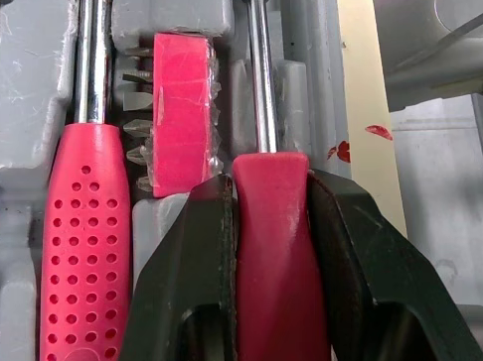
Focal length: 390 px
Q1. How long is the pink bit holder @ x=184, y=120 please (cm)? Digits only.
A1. 4.5

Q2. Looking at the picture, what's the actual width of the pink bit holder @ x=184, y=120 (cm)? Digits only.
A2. 1.5

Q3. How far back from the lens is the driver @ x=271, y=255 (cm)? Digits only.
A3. 8.1

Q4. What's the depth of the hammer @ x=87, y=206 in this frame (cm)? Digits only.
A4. 9.8

